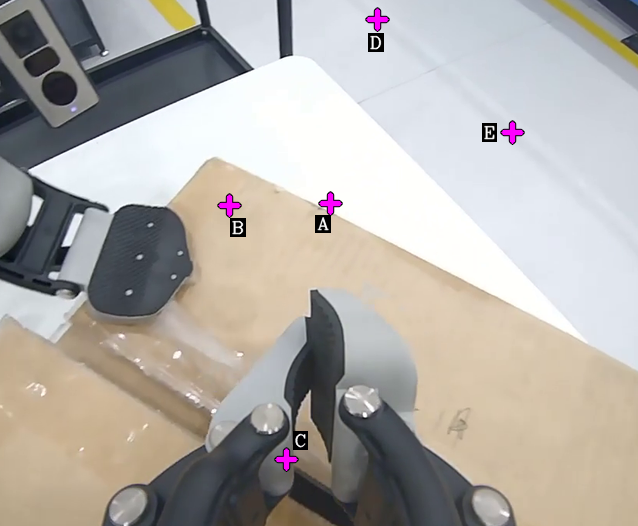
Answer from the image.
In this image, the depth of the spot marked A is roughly 40.8 cm.
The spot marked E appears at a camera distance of 122.6 cm.
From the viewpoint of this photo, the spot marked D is 148.2 cm away.
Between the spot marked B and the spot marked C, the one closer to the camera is the spot marked C.
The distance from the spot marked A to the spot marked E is 107.9 cm.
